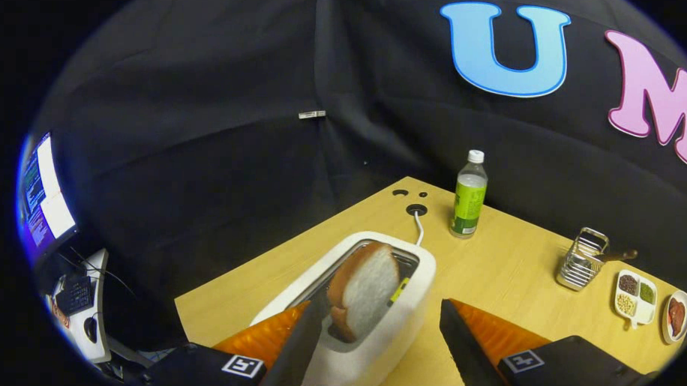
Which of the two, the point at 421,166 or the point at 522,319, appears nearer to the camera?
the point at 522,319

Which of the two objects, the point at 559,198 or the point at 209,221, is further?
the point at 209,221

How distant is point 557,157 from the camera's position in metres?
0.418

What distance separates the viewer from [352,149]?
38.58 inches

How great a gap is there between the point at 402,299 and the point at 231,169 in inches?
31.28

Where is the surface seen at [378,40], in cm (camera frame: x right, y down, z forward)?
(9.0, -59.0, 67.1)

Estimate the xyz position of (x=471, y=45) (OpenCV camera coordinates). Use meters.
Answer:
(0.305, -0.453, 0.463)

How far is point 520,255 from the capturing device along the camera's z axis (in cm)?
40.5

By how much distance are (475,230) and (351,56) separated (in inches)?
31.41

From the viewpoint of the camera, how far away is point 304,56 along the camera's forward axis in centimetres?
81.7

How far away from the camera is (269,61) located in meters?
0.750

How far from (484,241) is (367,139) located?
597 mm

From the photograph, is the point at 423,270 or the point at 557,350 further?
the point at 423,270

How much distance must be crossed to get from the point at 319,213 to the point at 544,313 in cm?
96.1

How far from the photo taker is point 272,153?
893 millimetres

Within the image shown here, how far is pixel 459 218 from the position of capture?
484mm

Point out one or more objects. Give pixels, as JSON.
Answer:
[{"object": "toaster", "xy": [376, 363]}, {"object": "bread slice", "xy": [367, 290]}]

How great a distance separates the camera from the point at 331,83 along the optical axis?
2.888ft
